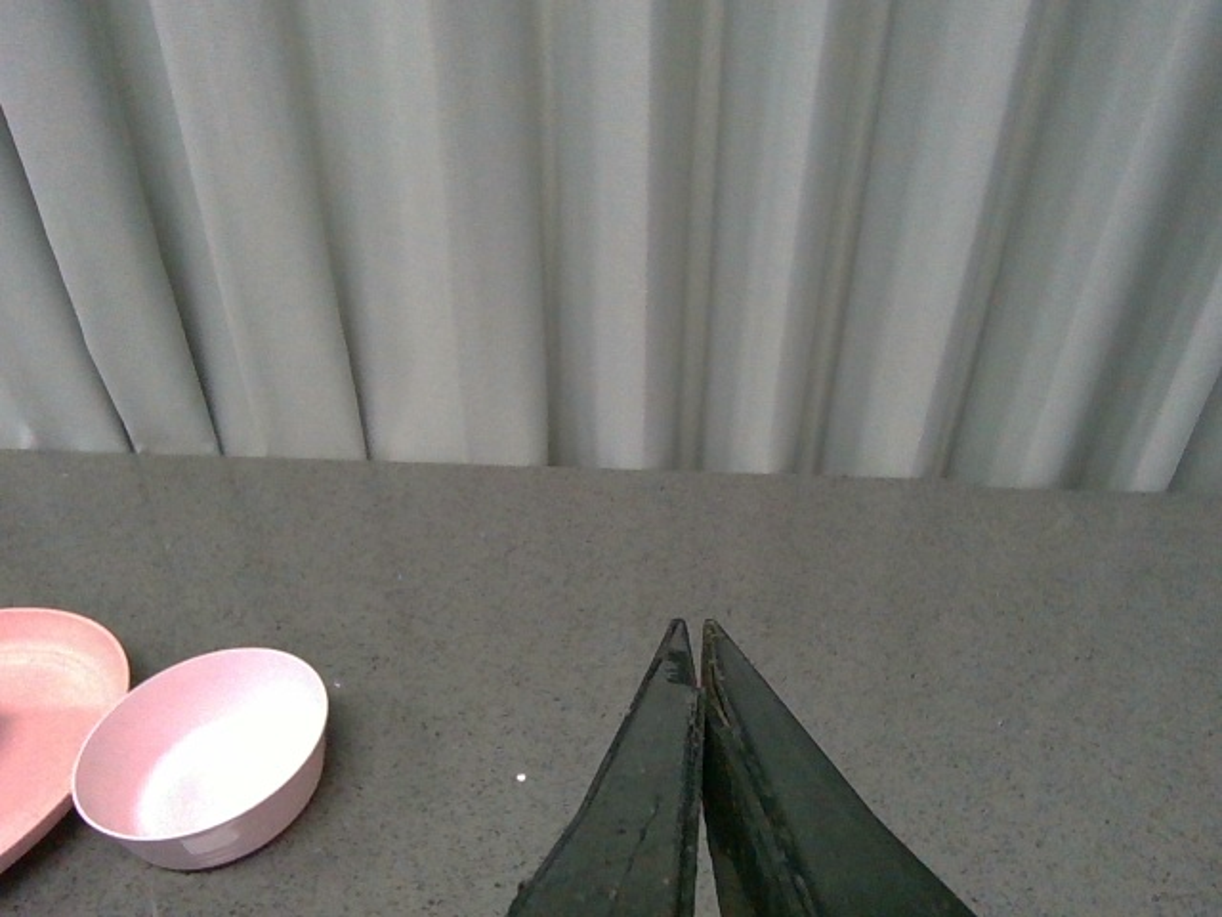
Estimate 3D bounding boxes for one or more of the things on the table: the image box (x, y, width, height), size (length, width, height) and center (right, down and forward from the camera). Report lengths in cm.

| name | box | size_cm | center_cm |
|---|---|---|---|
| pink bowl | [73, 648, 255, 221] | [11.8, 11.6, 4.4] | [-21.2, 16.3, 40.1] |

